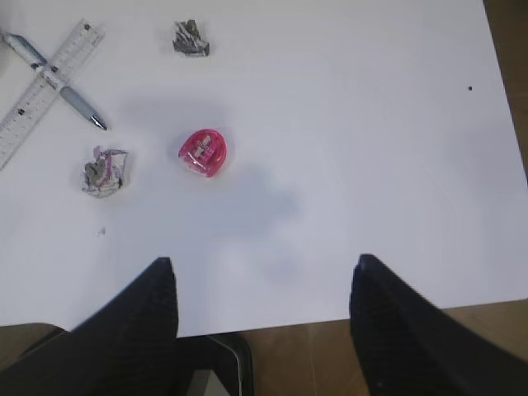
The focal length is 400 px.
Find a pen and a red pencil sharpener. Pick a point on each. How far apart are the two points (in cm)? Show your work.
Pen: pixel (19, 44), depth ≈ 38.6 cm
Red pencil sharpener: pixel (204, 152), depth ≈ 35.8 cm
Gap in the image plane ≈ 20.6 cm
Depth gap = 38.6 - 35.8 = 2.8 cm
Total distance = sqrt(gap in the image plane^2 + depth gap^2) = sqrt(20.6^2 + 2.8^2) = 20.8 cm
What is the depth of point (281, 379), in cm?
60.7
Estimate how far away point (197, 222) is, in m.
0.363
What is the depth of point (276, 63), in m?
0.394
